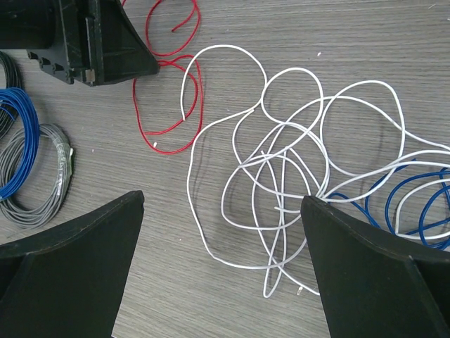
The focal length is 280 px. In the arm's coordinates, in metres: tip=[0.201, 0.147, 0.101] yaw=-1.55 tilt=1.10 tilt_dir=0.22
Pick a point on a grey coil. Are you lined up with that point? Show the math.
Grey coil: at (36, 217)
Going straight down, the gripper lands at: (260, 208)
Offset right in the image ≈ -0.251 m
Offset up in the image ≈ -0.011 m
Image right, in the arm's axes = (cos(yaw), sin(yaw)) = (cos(-1.55), sin(-1.55)) = (0.021, -1.000)
Image up, in the arm's axes = (-sin(yaw), cos(yaw)) = (1.000, 0.021)
Move = offset right * image right + offset up * image up = -0.251 * (0.021, -1.000) + (-0.011) * (1.000, 0.021) = (-0.016, 0.251) m
New position = tip + move = (0.201, 0.147) + (-0.016, 0.251) = (0.185, 0.398) m
Length of the move = sqrt((-0.016)^2 + 0.251^2) = 0.252 m
Lined up (within 0.02 m)? 0.252 >= 0.02, so no
